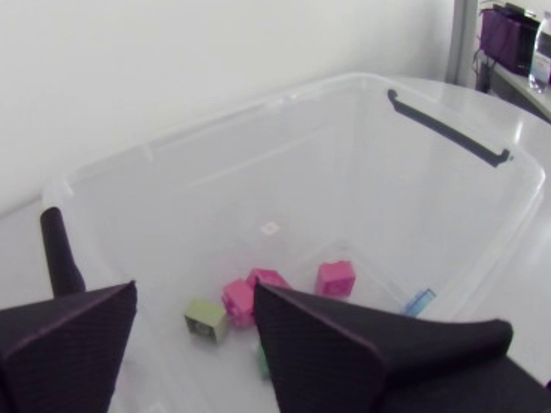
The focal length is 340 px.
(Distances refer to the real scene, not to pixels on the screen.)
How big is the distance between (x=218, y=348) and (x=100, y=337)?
0.226 metres

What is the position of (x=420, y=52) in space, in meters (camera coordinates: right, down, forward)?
(0.564, -0.545, 1.082)

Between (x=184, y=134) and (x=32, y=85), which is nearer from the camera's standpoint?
(x=184, y=134)

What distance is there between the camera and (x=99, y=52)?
1.285 ft

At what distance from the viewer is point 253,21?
0.549 meters

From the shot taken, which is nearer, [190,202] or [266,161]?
[190,202]

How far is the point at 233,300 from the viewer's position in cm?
27.9

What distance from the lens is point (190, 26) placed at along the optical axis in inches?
18.52

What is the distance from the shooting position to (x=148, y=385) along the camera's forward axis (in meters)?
0.241

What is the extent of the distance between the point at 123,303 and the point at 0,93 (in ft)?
1.393

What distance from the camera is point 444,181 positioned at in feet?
0.931

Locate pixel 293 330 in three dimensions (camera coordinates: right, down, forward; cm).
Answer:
(0.5, 2.9, 7.7)

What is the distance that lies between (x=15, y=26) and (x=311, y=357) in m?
0.470

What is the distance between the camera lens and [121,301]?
0.082m

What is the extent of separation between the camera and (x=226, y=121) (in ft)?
0.735

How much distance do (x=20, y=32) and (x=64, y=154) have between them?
0.657ft
